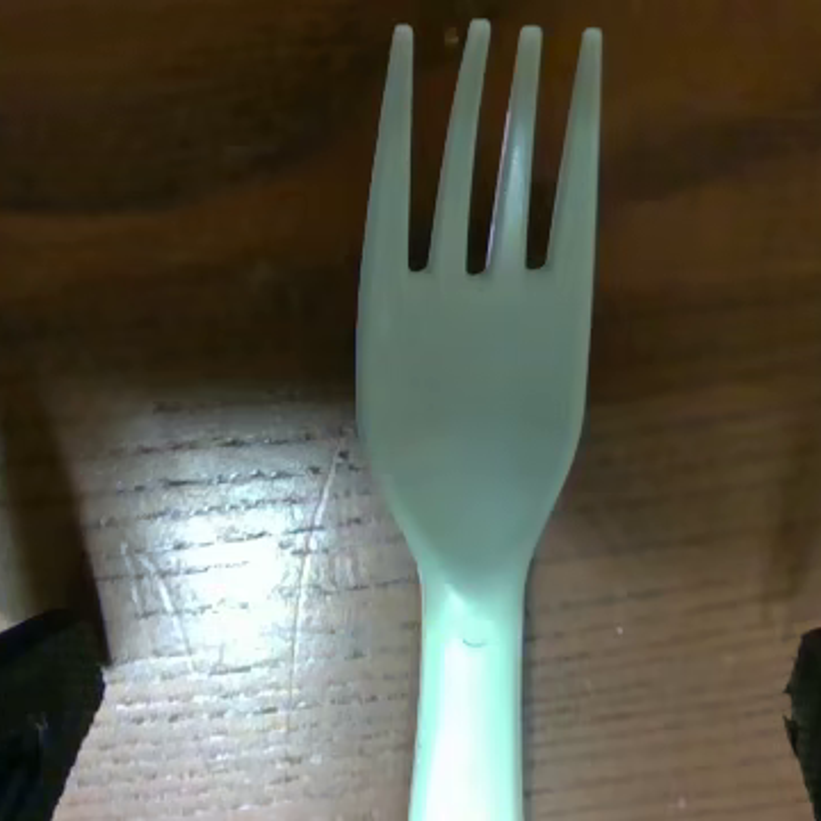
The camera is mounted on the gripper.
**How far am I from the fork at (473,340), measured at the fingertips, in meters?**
0.044

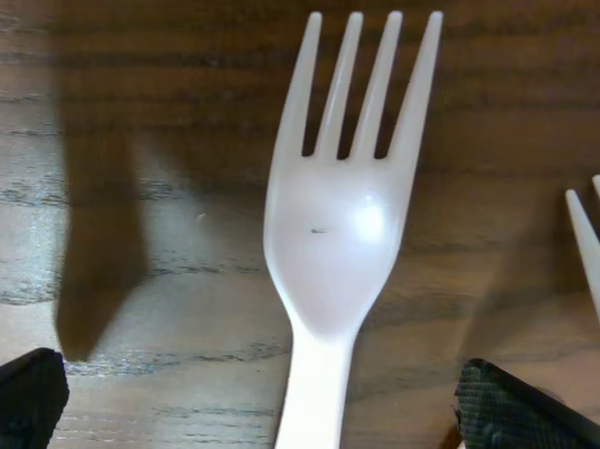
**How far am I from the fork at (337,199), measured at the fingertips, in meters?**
0.047

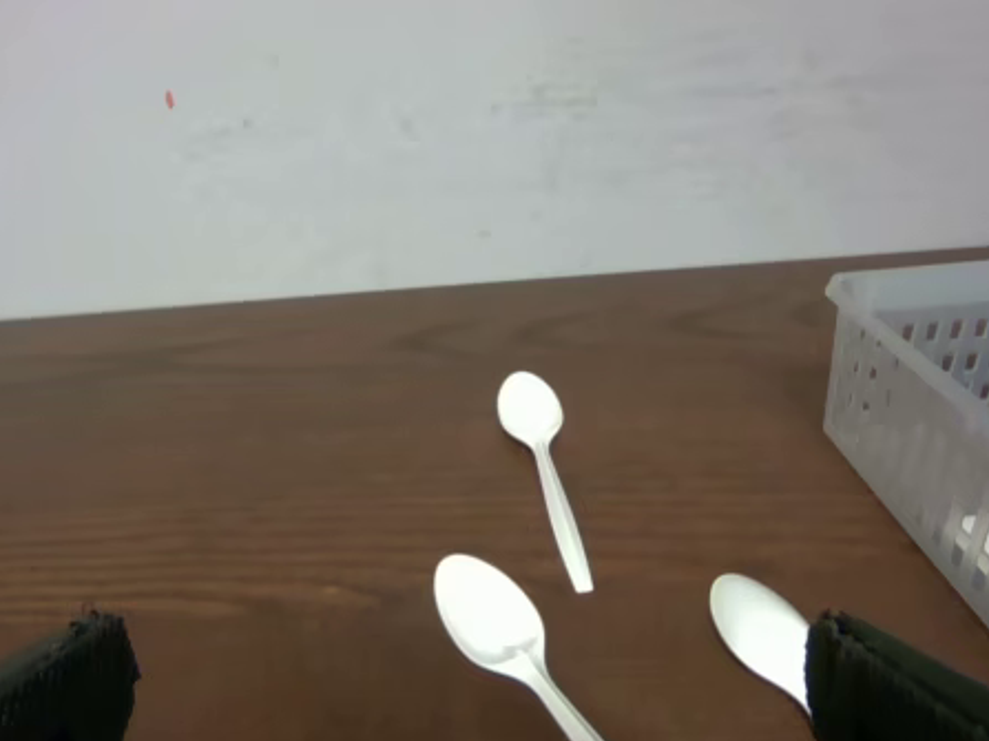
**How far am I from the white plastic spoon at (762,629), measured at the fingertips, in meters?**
0.235

